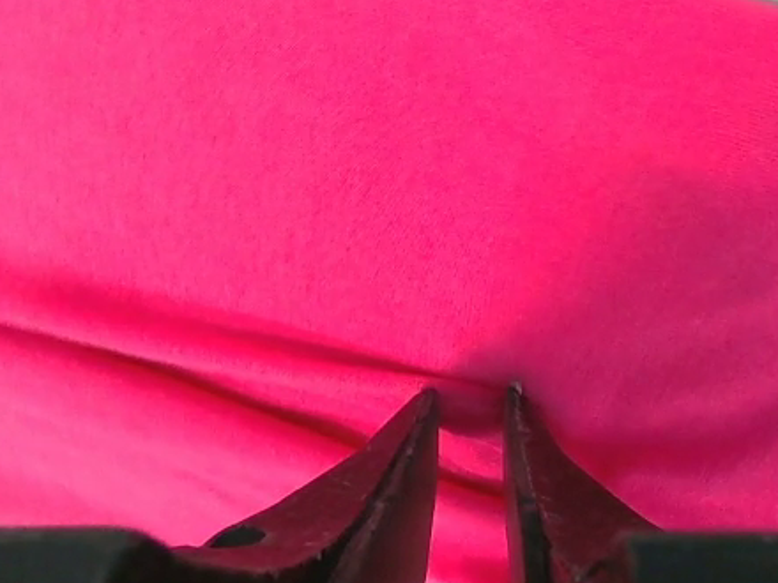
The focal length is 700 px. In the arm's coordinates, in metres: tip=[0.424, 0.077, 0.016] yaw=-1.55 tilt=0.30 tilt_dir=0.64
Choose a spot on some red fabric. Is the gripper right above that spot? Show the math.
Red fabric: pixel (269, 168)
Spot straight below the gripper: (468, 409)
Gap right in the picture: about -0.037 m
Gap up in the picture: about 0.051 m
Picture right, in the arm's axes = (cos(yaw), sin(yaw)) = (cos(-1.55), sin(-1.55)) = (0.021, -1.000)
Picture up, in the arm's axes = (-sin(yaw), cos(yaw)) = (1.000, 0.021)
Move = gap right * picture right + gap up * picture up = -0.037 * (0.021, -1.000) + 0.051 * (1.000, 0.021) = (0.050, 0.038) m
Goal = tip + move = (0.424, 0.077) + (0.050, 0.038) = (0.474, 0.115) m
Length of the move = sqrt(0.050^2 + 0.038^2) = 0.063 m
Lined up (within 0.02 m)? 0.063 >= 0.02, so no
